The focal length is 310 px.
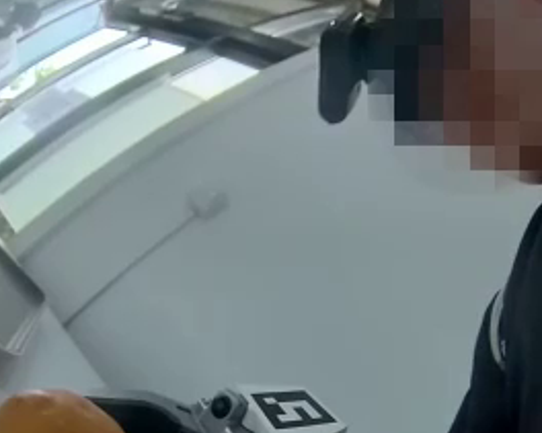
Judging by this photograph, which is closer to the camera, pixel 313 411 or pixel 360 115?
pixel 313 411

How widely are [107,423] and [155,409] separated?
0.07m

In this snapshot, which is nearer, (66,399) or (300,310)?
(66,399)

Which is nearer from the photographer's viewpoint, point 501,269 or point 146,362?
point 146,362

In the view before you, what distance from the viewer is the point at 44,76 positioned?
203.8cm

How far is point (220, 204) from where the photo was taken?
3.151 feet

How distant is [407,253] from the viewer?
912 millimetres

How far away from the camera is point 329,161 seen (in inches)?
44.35

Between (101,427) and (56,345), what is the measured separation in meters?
0.44

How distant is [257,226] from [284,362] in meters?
0.40

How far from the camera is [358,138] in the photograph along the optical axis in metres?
1.23

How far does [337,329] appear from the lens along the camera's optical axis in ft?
2.42

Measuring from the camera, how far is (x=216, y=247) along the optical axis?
2.833 feet

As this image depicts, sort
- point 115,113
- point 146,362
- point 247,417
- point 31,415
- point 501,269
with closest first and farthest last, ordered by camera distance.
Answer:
point 31,415 < point 247,417 < point 146,362 < point 501,269 < point 115,113

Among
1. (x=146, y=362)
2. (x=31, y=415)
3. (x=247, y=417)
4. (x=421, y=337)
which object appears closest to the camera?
(x=31, y=415)

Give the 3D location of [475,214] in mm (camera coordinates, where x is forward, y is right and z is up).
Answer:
(1056, 714, 47)

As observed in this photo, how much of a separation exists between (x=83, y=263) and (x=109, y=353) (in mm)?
299

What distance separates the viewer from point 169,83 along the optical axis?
2122 mm

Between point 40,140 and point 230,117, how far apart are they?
1208 millimetres

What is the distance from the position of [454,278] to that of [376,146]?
558 millimetres

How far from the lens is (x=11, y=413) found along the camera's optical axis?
0.306ft

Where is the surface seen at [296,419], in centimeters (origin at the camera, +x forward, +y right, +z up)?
(17.9, 2.2, -13.4)

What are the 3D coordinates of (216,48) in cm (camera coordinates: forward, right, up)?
(241.7, -37.3, 131.4)
